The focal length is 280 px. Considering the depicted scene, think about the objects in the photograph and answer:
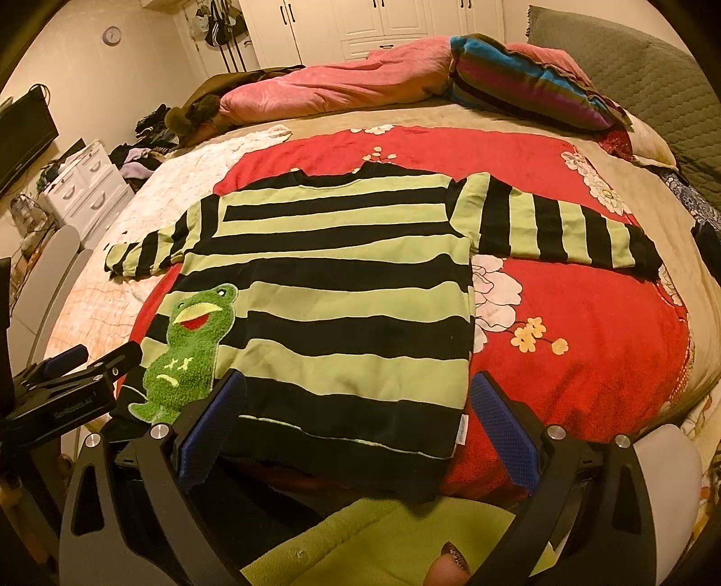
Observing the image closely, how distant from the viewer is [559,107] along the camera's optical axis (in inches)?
19.43

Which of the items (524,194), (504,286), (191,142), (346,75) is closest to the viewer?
(504,286)

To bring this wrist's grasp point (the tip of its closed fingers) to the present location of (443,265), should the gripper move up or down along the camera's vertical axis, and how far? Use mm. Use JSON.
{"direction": "up", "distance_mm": 71}

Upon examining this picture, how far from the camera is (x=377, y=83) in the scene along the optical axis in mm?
683

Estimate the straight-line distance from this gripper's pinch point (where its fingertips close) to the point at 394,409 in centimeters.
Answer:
11.1

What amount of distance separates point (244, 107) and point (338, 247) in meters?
0.92

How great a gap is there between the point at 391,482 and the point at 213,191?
592 millimetres

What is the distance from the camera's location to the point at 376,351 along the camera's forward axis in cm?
25.3

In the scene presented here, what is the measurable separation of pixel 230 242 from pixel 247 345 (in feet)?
0.72

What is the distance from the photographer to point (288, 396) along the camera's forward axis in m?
0.24

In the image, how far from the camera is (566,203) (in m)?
0.33

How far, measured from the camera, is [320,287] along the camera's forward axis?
31.9 centimetres

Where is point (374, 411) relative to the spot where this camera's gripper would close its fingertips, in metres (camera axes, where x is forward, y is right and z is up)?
(0.094, 0.013, -0.062)

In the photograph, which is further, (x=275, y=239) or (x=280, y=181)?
(x=280, y=181)

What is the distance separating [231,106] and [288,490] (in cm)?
123.3

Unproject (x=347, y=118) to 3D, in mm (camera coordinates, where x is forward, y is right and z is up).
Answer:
(720, -32, 543)

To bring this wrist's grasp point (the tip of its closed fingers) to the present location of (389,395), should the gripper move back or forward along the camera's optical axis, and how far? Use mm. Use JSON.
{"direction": "forward", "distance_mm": 99}

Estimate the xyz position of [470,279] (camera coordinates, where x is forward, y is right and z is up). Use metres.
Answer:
(0.288, 0.124, 0.019)

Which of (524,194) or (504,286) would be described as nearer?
(504,286)

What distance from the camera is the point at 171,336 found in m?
0.30

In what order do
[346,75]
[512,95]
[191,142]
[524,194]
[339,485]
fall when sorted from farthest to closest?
1. [191,142]
2. [346,75]
3. [512,95]
4. [524,194]
5. [339,485]

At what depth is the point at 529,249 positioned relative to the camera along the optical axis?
1.000 feet

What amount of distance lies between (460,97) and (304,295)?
33.02 inches

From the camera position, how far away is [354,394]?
0.766 feet

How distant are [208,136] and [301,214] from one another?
950 mm

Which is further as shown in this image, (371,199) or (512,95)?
(512,95)

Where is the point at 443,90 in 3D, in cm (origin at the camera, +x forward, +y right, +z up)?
(72.1, 29.2, 70.7)
